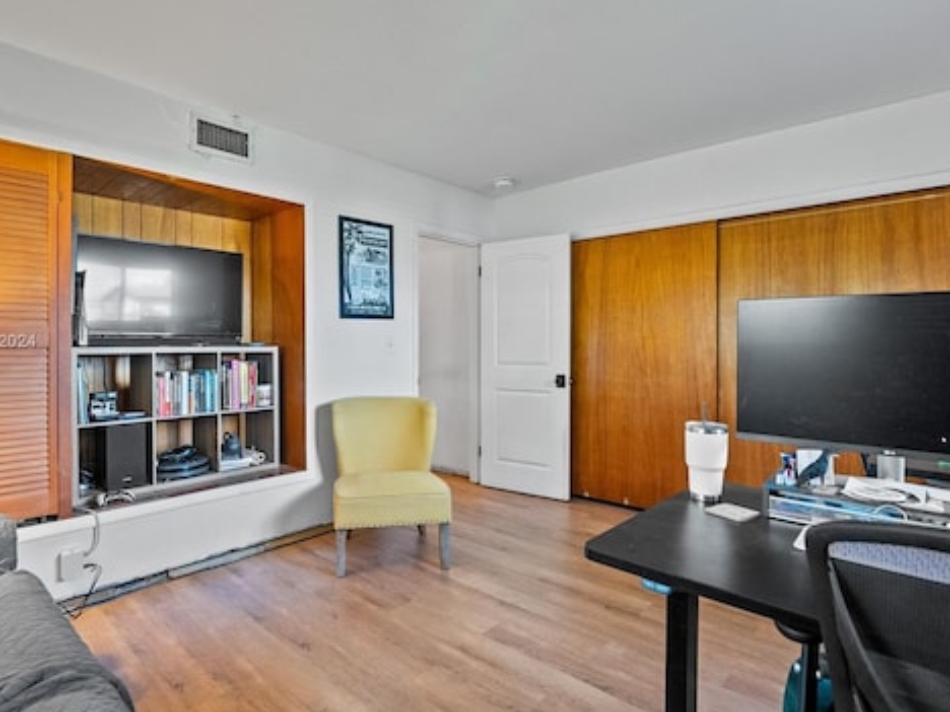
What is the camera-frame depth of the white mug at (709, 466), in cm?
154.0
